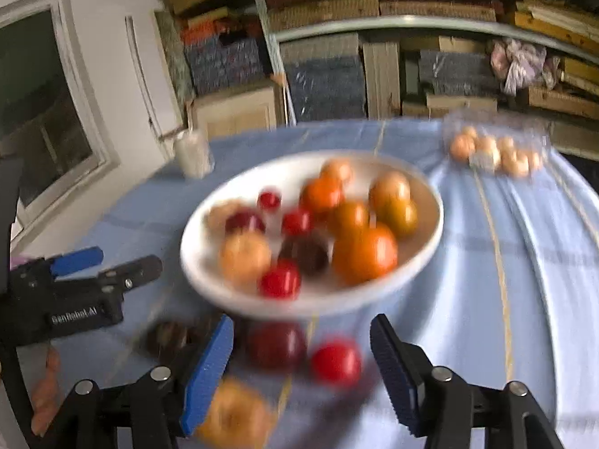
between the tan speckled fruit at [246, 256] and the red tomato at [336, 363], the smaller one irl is the red tomato.
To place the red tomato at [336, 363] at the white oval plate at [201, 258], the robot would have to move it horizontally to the left in the image.
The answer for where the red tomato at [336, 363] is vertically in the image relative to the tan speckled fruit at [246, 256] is down.
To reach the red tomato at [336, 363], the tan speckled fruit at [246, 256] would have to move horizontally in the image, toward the right.
